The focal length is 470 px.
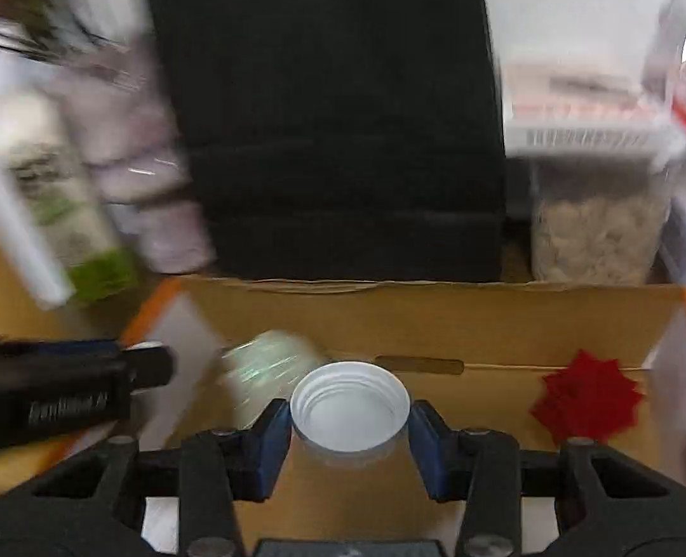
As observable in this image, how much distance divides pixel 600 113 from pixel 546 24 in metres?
0.145

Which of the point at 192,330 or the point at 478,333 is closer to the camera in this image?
the point at 478,333

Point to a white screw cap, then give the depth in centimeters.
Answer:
[349,408], 13.5 centimeters

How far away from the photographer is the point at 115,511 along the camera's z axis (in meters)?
0.062

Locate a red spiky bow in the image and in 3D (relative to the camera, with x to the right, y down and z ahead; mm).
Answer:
[589, 395], at (129, 61, 219)

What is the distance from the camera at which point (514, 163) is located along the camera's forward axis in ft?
0.942

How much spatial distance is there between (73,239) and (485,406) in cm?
38.7

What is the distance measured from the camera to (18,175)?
351 mm

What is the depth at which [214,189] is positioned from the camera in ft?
1.219

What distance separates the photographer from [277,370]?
0.256 m

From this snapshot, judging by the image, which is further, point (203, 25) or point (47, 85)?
point (47, 85)

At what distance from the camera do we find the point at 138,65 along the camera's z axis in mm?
325

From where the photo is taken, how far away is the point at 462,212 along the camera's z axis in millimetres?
316

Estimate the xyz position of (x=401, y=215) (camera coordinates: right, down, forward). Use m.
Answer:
(0.041, -0.045, 0.333)

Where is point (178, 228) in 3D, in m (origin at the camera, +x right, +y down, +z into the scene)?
(-0.153, -0.047, 0.423)

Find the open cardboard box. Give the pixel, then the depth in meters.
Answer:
[545,328], 0.247 meters

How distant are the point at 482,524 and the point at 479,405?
0.212m

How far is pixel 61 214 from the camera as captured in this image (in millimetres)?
387

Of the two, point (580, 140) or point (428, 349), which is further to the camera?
point (428, 349)

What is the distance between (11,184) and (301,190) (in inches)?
10.83
